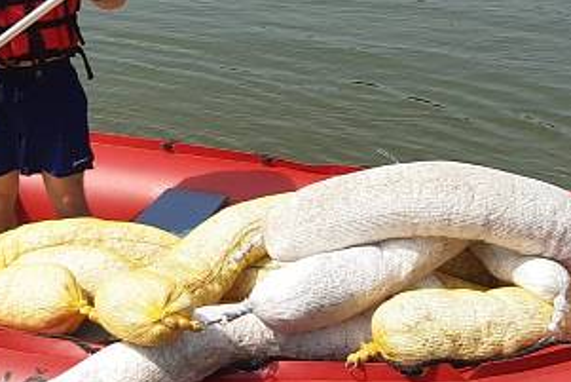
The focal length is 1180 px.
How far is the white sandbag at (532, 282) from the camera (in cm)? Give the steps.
Endpoints: (473, 248), (561, 332)
Physical size ≈ 33.2 cm
Size in pixels = √((561 − 473)² + (332 − 248)²) = 122 px
Depth = focal length × physical size / size in pixels = 1180 × 33.2 / 122 = 321.1 cm
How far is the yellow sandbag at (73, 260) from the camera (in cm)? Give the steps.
Endpoints: (15, 263), (129, 267)
Physical size ≈ 35.2 cm
Size in pixels = √((129 − 15)² + (267 − 263)²) = 114 px
Depth = focal length × physical size / size in pixels = 1180 × 35.2 / 114 = 364.4 cm
